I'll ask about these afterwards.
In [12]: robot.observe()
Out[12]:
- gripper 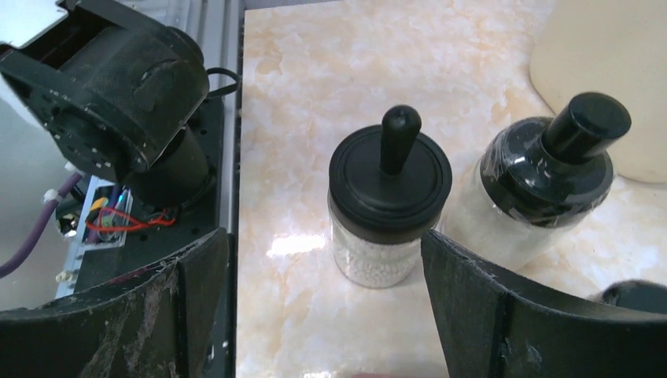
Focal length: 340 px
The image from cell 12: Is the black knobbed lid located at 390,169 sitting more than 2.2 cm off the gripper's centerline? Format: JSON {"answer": true}
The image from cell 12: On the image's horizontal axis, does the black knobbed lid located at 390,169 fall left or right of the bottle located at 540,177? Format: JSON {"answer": "left"}
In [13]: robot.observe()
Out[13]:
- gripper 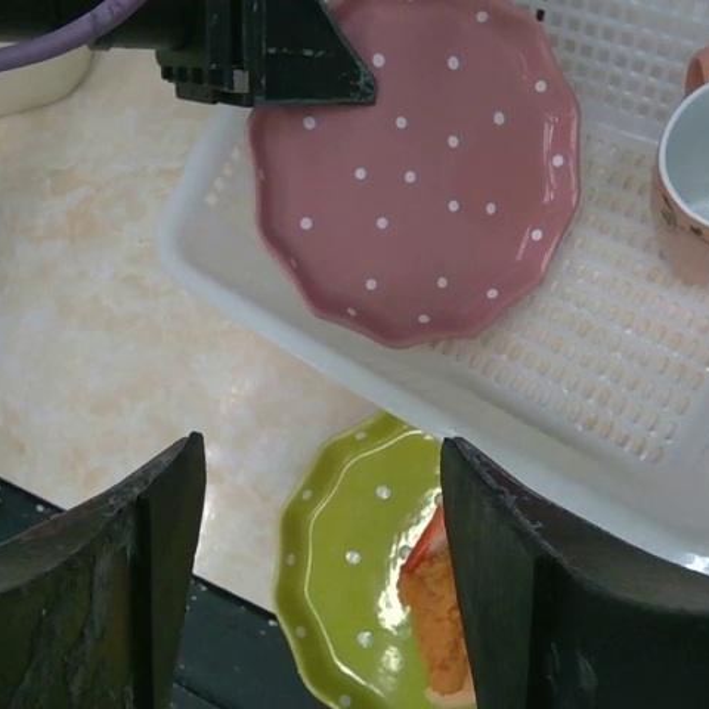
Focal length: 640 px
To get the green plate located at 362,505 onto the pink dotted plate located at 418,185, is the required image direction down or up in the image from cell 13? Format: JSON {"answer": "up"}
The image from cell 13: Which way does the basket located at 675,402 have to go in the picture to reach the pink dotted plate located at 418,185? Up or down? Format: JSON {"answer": "up"}
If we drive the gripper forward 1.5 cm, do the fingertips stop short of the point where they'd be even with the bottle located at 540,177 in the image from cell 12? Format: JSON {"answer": true}
